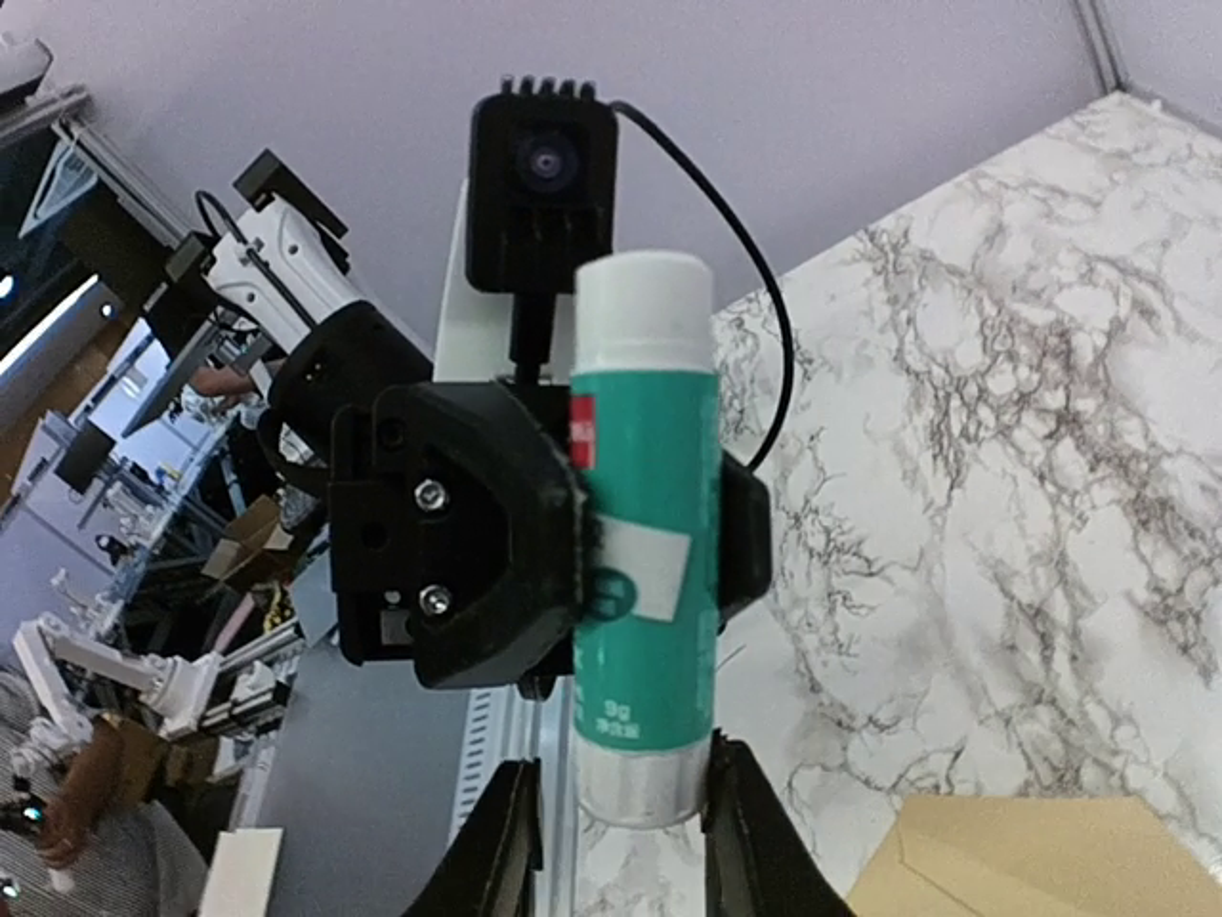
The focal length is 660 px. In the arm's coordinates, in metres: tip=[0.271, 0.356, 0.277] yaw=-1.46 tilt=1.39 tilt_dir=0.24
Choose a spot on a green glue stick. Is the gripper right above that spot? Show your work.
Green glue stick: at (646, 449)
Where the gripper would land: (602, 789)
Error right in the image ~ 0.034 m
Error up in the image ~ 0.019 m
Image right, in the arm's axes = (cos(yaw), sin(yaw)) = (cos(-1.46), sin(-1.46)) = (0.111, -0.994)
Image up, in the arm's axes = (-sin(yaw), cos(yaw)) = (0.994, 0.111)
Move = error right * image right + error up * image up = 0.034 * (0.111, -0.994) + 0.019 * (0.994, 0.111) = (0.023, -0.032) m
Target = tip + move = (0.271, 0.356) + (0.023, -0.032) = (0.294, 0.324) m
Length of the move = sqrt(0.023**2 + (-0.032)**2) = 0.039 m
Lined up (within 0.02 m)? 0.039 >= 0.02, so no
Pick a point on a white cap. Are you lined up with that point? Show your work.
White cap: at (642, 306)
Where the gripper would land: (602, 789)
Error right in the image ~ 0.042 m
Error up in the image ~ 0.031 m
Image right, in the arm's axes = (cos(yaw), sin(yaw)) = (cos(-1.46), sin(-1.46)) = (0.111, -0.994)
Image up, in the arm's axes = (-sin(yaw), cos(yaw)) = (0.994, 0.111)
Move = error right * image right + error up * image up = 0.042 * (0.111, -0.994) + 0.031 * (0.994, 0.111) = (0.035, -0.038) m
Target = tip + move = (0.271, 0.356) + (0.035, -0.038) = (0.306, 0.318) m
Length of the move = sqrt(0.035**2 + (-0.038)**2) = 0.052 m
Lined up (within 0.02 m)? 0.052 >= 0.02, so no
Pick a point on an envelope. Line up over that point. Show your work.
Envelope: at (961, 854)
Where the gripper would land: (602, 789)
Error right in the image ~ 0.024 m
Error up in the image ~ 0.027 m, ignoring height (the point only appears below the landing spot because of the viewpoint)
Image right, in the arm's axes = (cos(yaw), sin(yaw)) = (cos(-1.46), sin(-1.46)) = (0.111, -0.994)
Image up, in the arm's axes = (-sin(yaw), cos(yaw)) = (0.994, 0.111)
Move = error right * image right + error up * image up = 0.024 * (0.111, -0.994) + 0.027 * (0.994, 0.111) = (0.030, -0.021) m
Target = tip + move = (0.271, 0.356) + (0.030, -0.021) = (0.301, 0.335) m
Length of the move = sqrt(0.030**2 + (-0.021)**2) = 0.037 m
Lined up to begin with (within 0.02 m)? 0.037 >= 0.02, so no
